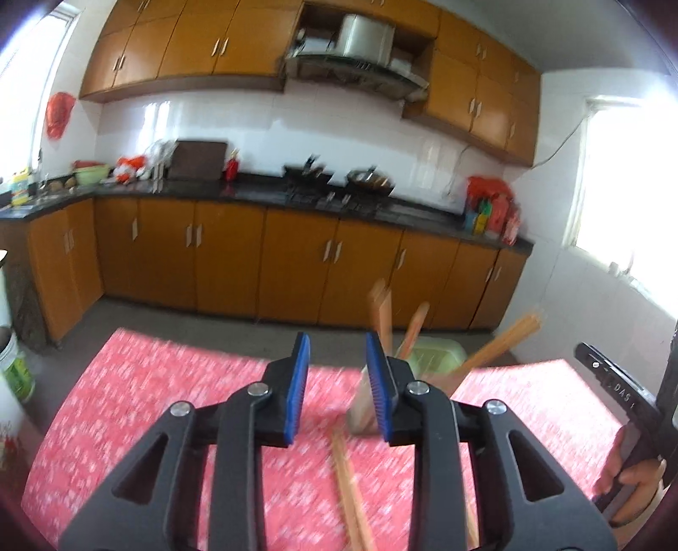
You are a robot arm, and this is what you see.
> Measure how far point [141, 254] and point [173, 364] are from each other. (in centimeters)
They're about 124.9 centimeters apart.
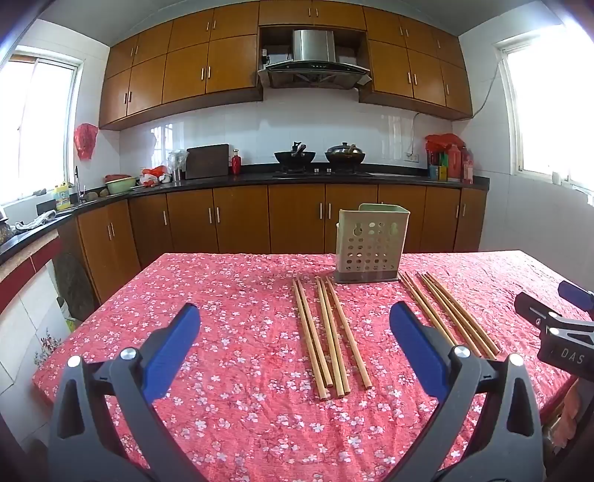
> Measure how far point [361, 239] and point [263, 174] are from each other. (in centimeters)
They're about 151.3 centimeters apart.
